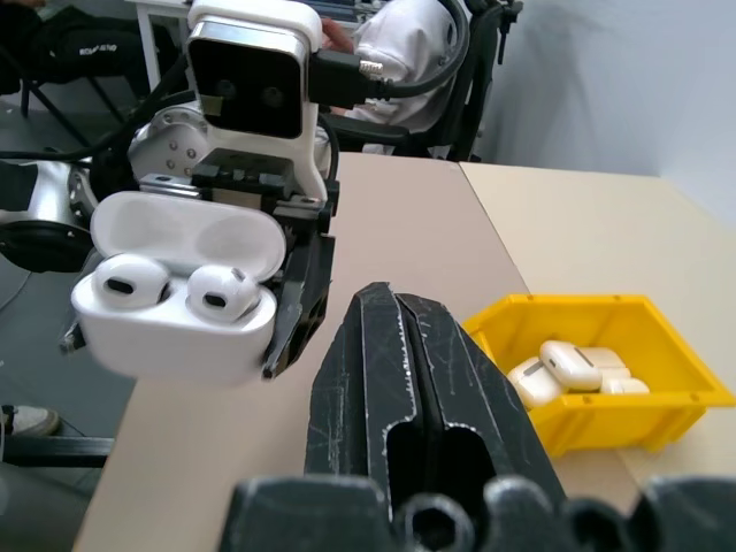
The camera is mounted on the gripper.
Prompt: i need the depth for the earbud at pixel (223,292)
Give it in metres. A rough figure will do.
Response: 0.12 metres.

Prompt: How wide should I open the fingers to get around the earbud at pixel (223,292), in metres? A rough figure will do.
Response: 0.02 metres or so.

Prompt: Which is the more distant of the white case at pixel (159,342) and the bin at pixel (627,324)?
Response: The bin lies farther out.

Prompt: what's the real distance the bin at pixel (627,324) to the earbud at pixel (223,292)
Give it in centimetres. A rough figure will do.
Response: I get 37 centimetres.

